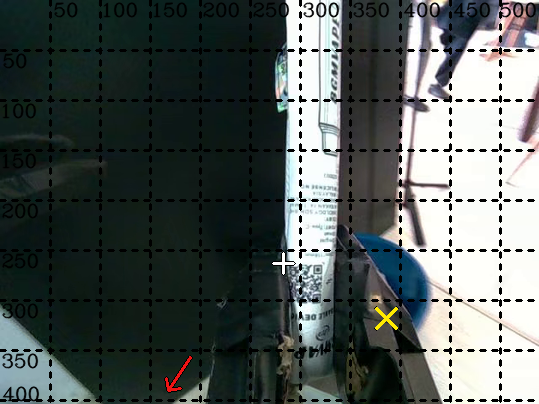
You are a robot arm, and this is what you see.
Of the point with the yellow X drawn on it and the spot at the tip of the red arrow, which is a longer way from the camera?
spot at the tip of the red arrow
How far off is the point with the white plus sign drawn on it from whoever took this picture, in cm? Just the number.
7.7
